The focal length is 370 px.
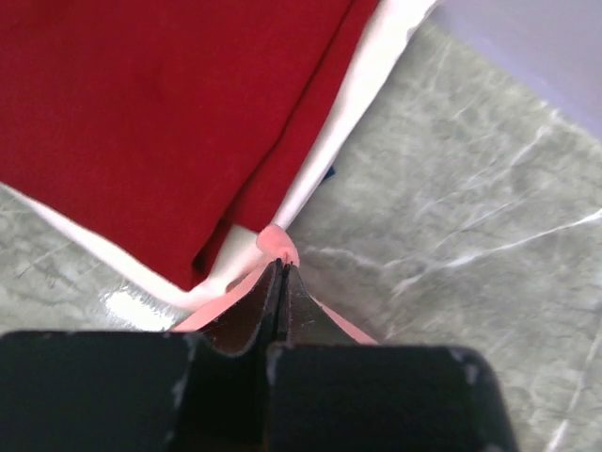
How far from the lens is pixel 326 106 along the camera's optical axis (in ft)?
0.577

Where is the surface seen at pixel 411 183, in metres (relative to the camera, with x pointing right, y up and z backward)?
(0.072, 0.029, -0.238)

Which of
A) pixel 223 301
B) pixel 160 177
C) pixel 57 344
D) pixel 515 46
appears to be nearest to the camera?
pixel 57 344

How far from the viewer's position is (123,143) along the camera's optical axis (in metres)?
0.161

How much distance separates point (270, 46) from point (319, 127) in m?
0.043

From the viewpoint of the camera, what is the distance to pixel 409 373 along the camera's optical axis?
0.104ft

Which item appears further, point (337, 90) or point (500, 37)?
point (500, 37)

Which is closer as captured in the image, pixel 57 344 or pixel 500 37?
pixel 57 344

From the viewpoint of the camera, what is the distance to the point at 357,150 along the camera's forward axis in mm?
237

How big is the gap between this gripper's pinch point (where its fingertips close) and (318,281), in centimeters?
8.9

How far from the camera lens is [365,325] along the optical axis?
235 millimetres

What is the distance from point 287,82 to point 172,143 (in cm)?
5.9

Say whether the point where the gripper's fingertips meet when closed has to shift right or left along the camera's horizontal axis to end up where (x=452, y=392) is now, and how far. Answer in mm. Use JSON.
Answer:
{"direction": "right", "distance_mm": 19}

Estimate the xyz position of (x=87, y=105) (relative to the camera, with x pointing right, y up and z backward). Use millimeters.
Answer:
(-95, 55, -164)

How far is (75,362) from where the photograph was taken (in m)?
0.032

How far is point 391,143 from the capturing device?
0.238 metres

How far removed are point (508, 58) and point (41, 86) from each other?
0.869 feet

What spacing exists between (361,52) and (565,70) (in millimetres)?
139

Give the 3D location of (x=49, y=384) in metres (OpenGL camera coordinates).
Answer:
(-0.021, -0.013, -0.031)

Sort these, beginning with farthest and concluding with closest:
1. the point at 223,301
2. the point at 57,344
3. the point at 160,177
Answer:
the point at 223,301 → the point at 160,177 → the point at 57,344

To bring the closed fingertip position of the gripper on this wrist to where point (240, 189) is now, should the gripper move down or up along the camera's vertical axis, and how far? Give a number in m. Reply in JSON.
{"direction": "up", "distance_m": 0.035}

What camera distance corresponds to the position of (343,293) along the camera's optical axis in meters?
0.235

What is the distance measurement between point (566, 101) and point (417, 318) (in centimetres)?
17.2

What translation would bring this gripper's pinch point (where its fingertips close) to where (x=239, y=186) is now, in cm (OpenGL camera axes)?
(-2.0, 3.6, -1.2)

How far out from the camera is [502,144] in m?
0.240

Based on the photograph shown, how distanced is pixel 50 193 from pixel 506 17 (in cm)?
26.6

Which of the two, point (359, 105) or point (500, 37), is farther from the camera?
point (500, 37)
